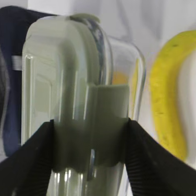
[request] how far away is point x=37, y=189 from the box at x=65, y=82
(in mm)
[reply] Approximately 50 millimetres.
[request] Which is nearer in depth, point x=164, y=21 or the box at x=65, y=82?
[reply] The box at x=65, y=82.
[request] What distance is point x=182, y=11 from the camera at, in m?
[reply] Approximately 0.294 metres.
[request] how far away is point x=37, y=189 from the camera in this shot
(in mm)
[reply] Approximately 80 millimetres.
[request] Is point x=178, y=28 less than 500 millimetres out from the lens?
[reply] Yes.
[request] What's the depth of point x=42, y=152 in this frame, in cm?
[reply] Approximately 8.8 centimetres.
